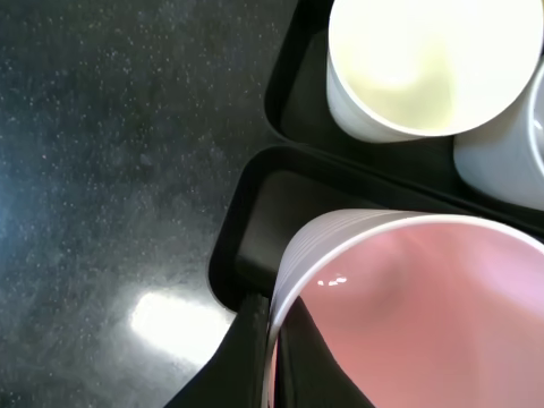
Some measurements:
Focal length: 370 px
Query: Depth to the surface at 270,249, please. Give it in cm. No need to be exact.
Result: 22
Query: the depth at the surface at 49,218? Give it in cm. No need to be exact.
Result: 22
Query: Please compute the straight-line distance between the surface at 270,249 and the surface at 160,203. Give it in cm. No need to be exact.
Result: 7
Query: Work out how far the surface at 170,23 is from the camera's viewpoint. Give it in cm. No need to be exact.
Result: 22
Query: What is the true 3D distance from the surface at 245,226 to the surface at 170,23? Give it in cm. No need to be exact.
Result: 13
